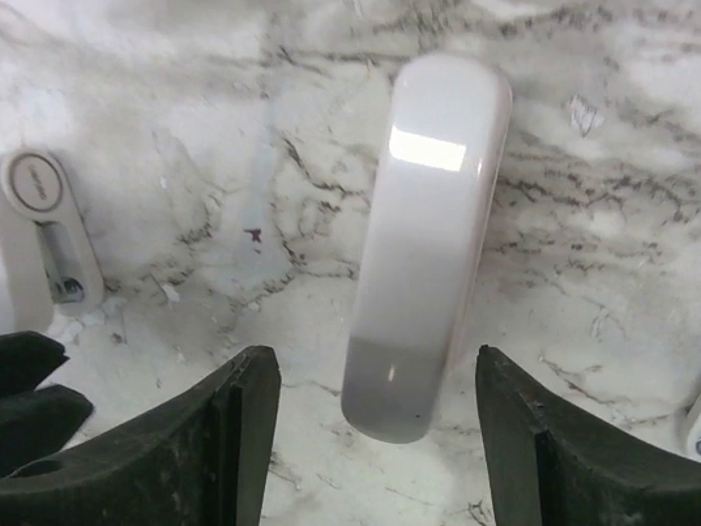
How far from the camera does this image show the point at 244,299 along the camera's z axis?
21.6cm

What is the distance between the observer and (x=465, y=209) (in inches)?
5.39

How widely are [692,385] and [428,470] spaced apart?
100 millimetres

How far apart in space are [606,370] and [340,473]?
0.372 feet

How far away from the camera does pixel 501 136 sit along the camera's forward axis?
0.448ft

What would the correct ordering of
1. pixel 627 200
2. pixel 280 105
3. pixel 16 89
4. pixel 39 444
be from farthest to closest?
pixel 16 89
pixel 280 105
pixel 627 200
pixel 39 444

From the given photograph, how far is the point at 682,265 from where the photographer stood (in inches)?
6.39

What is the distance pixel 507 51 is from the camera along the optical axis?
0.525 feet

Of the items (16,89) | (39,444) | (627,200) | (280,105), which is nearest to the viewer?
(39,444)

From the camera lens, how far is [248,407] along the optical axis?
0.120 metres

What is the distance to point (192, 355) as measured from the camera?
0.232 metres

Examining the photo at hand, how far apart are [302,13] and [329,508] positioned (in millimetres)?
190

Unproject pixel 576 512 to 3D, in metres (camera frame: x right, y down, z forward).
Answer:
(0.026, 0.029, 0.063)

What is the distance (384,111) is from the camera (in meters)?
0.177

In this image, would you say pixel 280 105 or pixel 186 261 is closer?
pixel 280 105

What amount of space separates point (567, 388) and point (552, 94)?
0.096m

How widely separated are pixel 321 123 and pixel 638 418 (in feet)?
0.472

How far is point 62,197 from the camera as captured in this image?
0.220m

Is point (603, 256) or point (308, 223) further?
point (308, 223)

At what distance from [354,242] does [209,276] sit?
6.0cm

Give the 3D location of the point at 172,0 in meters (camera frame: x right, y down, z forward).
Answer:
(-0.056, -0.083, 0.187)

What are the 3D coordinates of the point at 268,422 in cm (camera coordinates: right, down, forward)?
(-2.0, 3.8, 13.7)
